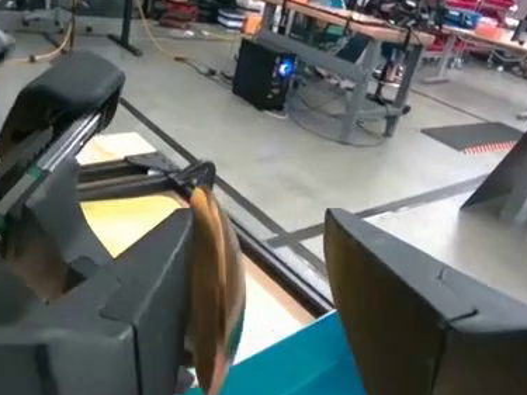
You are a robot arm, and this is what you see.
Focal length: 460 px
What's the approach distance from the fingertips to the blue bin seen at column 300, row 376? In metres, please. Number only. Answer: 0.197
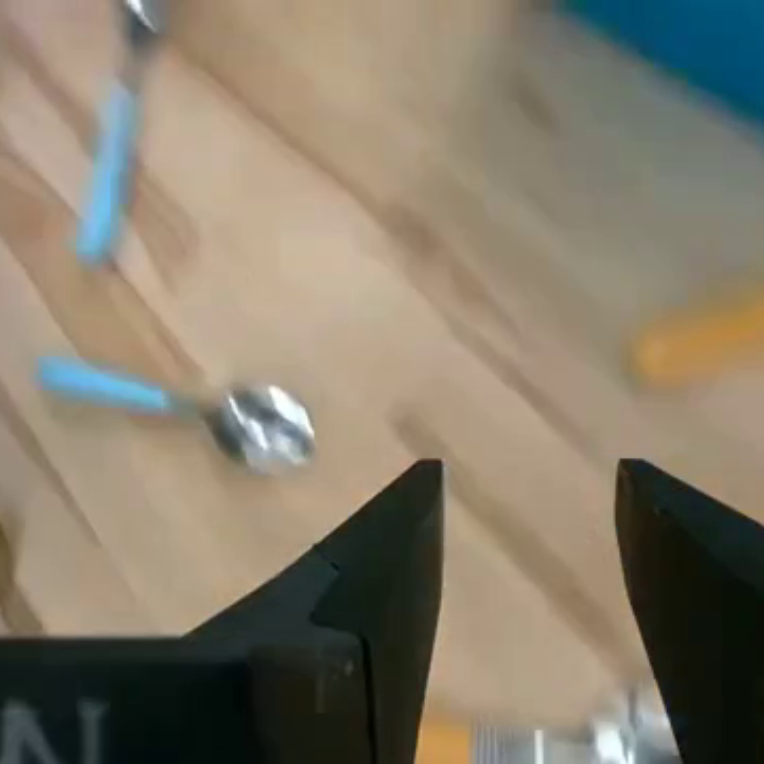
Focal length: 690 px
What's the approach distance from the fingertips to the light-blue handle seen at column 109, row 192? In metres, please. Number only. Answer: 0.244
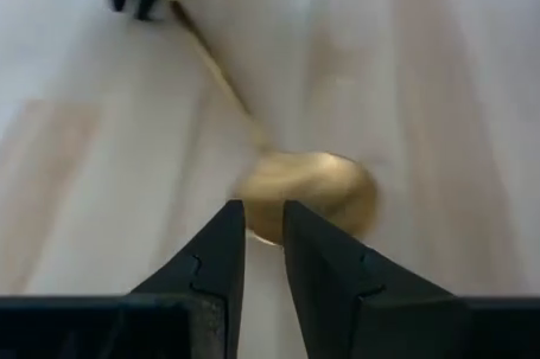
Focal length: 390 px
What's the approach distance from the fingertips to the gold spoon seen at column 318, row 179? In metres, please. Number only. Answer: 0.022
